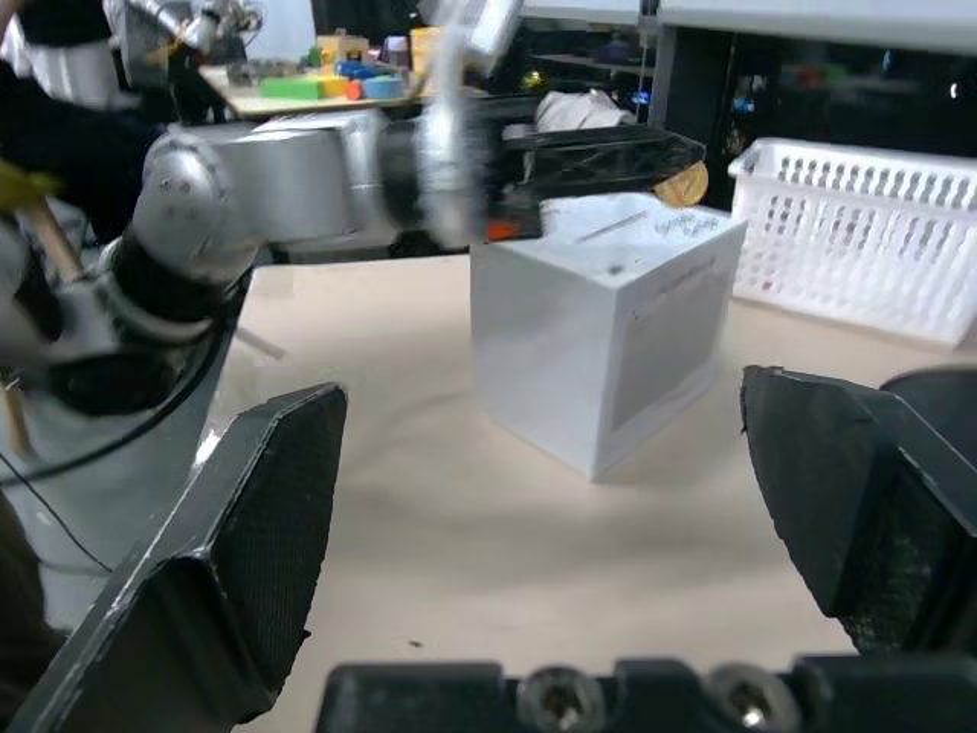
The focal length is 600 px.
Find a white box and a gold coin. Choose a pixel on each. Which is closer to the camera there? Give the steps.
White box: pixel (612, 336), depth ≈ 33.2 cm
Gold coin: pixel (683, 185), depth ≈ 28.0 cm
Compare the depths: 28.0 < 33.2
Answer: gold coin
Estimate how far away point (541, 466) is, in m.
0.41
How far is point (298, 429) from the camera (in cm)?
8.0
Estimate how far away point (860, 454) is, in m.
0.07
